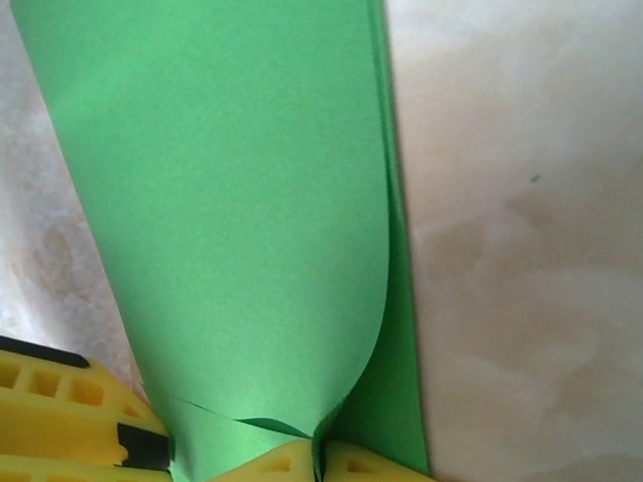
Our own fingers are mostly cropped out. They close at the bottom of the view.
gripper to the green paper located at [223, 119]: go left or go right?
left

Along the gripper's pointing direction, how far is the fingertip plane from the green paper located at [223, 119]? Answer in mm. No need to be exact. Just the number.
22

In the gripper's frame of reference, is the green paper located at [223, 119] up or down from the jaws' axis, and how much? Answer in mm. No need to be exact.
up: 62

